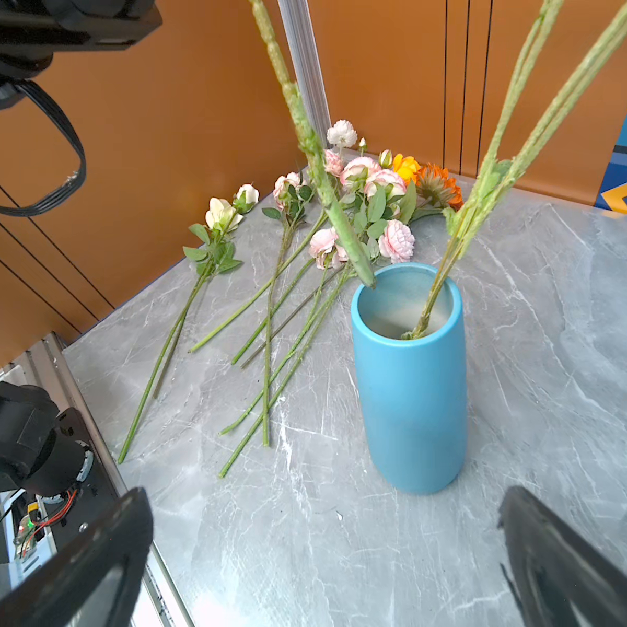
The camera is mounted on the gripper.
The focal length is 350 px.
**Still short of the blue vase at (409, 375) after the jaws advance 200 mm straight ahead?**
no

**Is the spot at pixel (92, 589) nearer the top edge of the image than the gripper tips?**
no

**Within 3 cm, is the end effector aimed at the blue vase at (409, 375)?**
no

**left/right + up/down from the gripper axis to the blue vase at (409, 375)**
right by 55 mm / down by 51 mm

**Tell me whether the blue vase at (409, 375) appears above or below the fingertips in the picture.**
above

